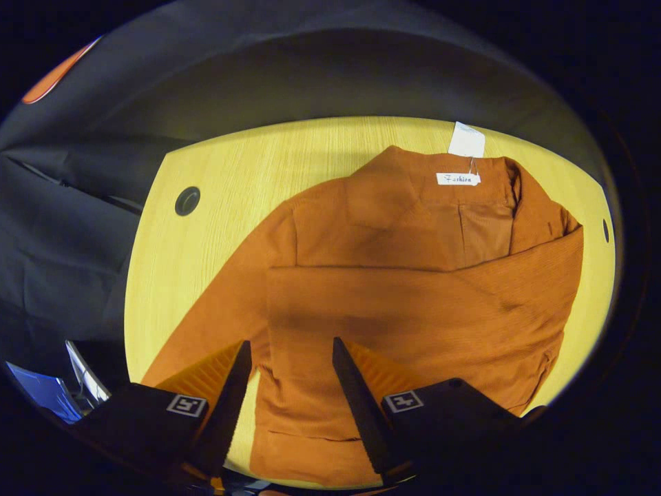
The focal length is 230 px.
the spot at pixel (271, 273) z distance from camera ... 0.220 meters.
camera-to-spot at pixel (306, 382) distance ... 0.186 meters.
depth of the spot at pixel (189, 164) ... 0.317 meters.
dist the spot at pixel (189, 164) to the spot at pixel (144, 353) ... 0.397 meters.
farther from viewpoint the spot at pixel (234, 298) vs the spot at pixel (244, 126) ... The spot at pixel (244, 126).
